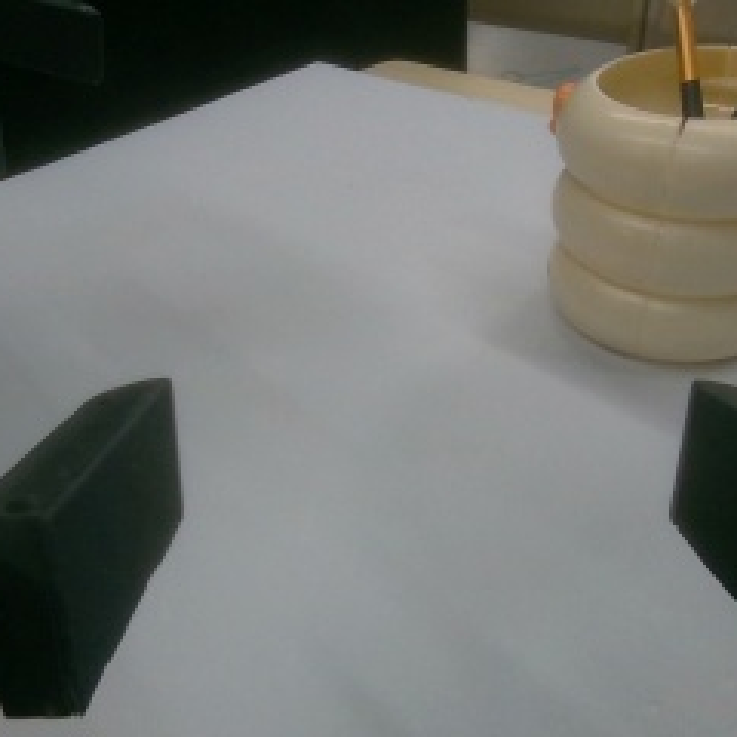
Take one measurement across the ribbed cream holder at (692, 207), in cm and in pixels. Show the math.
Actual size ≈ 12.5 cm
Edges: (700, 359), (714, 46)
Apparent size = √((714 − 700)² + (359 − 46)²) = 313 px
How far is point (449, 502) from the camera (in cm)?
23.4
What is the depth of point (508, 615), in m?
0.201
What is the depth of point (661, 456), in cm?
23.9
